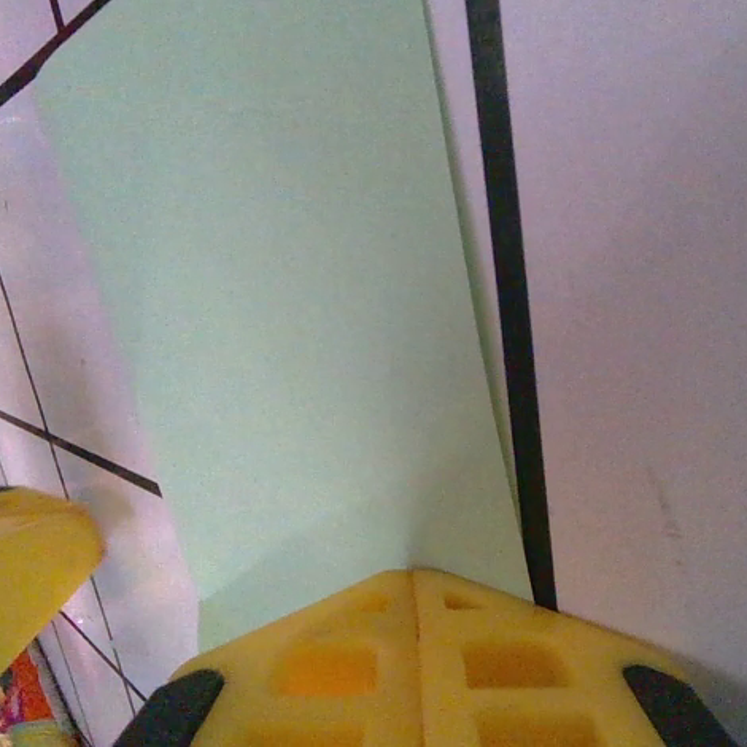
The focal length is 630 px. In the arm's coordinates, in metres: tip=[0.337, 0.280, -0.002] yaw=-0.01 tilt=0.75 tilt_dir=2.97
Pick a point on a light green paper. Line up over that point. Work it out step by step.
Light green paper: at (245, 134)
Where the gripper would land: (420, 604)
Gap right in the image ≈ -0.028 m
Gap up in the image ≈ 0.066 m
Image right, in the arm's axes = (cos(yaw), sin(yaw)) = (cos(-0.01), sin(-0.01)) = (1.000, -0.010)
Image up, in the arm's axes = (-sin(yaw), cos(yaw)) = (0.010, 1.000)
Move = gap right × image right + gap up × image up = -0.028 × (1.000, -0.010) + 0.066 × (0.010, 1.000) = (-0.027, 0.066) m
Goal = tip + move = (0.337, 0.280) + (-0.027, 0.066) = (0.310, 0.346) m
Distance to move = √((-0.027)² + 0.066²) = 0.071 m
Lined up before the move (within 0.02 m)? 0.071 ≥ 0.02, so no
